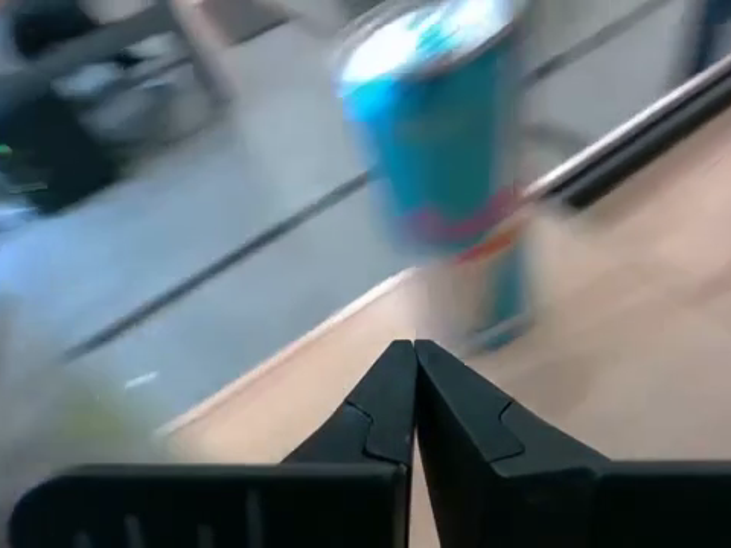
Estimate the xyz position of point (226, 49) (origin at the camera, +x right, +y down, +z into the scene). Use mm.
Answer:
(-938, -1514, 3335)

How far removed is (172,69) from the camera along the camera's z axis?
2.754 m

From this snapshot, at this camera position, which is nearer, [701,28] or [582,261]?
[582,261]

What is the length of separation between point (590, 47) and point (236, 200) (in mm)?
1713

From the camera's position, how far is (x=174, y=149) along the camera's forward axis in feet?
8.334

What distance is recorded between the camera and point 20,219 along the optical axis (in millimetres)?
2455

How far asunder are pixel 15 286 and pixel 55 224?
396 mm

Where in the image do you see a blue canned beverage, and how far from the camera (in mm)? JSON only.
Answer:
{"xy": [436, 137], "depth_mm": 139}

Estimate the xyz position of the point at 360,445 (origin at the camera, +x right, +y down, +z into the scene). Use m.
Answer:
(-0.001, 0.021, 0.061)

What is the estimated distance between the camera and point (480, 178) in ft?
0.496

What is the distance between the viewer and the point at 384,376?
8.4 cm

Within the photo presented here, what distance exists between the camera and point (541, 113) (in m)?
1.965

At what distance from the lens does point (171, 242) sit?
1.982 m

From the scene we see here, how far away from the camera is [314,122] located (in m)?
2.359

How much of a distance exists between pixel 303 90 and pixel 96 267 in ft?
4.477

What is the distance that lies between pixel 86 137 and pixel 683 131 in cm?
255.3

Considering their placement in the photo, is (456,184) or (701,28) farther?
(701,28)

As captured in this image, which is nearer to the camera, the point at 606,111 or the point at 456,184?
the point at 456,184
